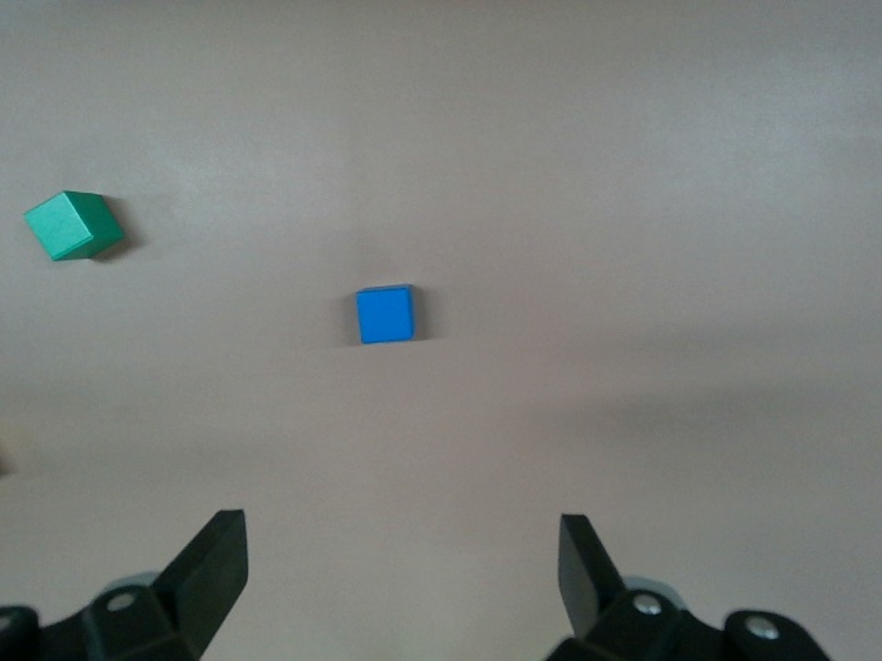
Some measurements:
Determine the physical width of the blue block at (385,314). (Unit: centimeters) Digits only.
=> 5.4
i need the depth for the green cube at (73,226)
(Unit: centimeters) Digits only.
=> 48.4
